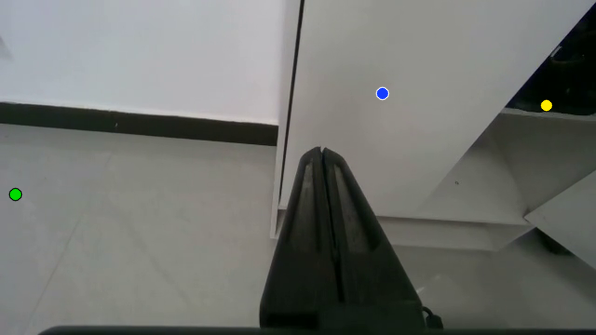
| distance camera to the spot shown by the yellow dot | 467 mm |
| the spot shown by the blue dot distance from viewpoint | 363 mm |
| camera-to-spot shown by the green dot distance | 685 mm |
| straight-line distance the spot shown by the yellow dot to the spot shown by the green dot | 1055 mm |
